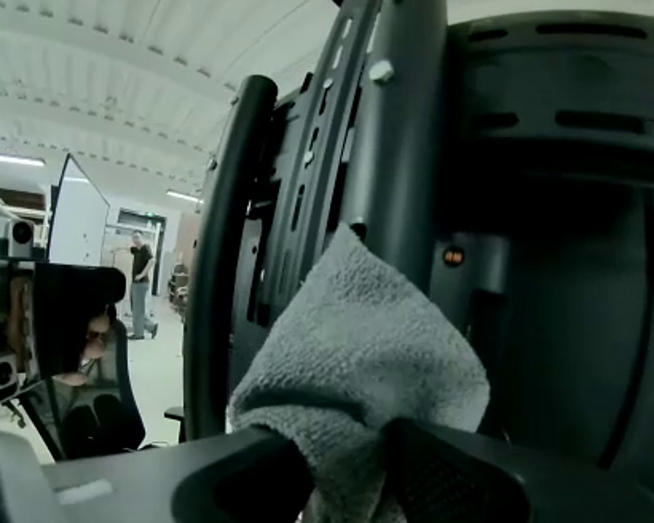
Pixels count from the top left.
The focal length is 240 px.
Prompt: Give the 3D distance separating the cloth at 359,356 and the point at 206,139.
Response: around 365.4 centimetres

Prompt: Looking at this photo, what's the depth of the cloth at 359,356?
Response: around 8.3 centimetres

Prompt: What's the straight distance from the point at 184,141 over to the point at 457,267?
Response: around 388.4 centimetres

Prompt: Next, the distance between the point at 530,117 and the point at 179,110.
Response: around 324.3 centimetres

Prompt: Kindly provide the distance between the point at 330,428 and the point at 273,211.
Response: around 24.1 centimetres

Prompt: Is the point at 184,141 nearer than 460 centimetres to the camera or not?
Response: yep

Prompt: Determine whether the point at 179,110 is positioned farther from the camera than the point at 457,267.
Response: yep

